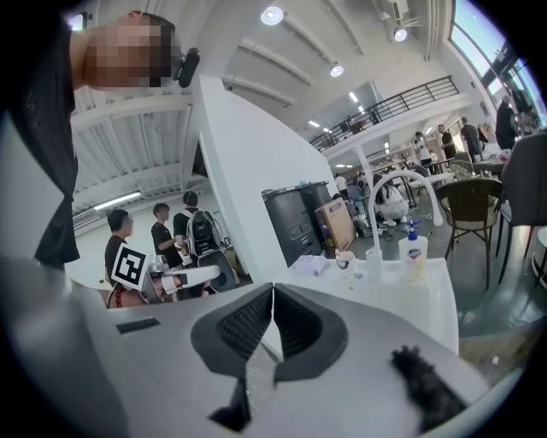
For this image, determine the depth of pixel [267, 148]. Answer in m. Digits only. 2.125
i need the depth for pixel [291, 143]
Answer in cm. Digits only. 274.1
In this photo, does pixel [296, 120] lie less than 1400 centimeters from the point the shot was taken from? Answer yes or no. Yes.
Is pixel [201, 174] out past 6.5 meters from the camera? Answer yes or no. No.
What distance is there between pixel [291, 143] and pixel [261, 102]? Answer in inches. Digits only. 162.3
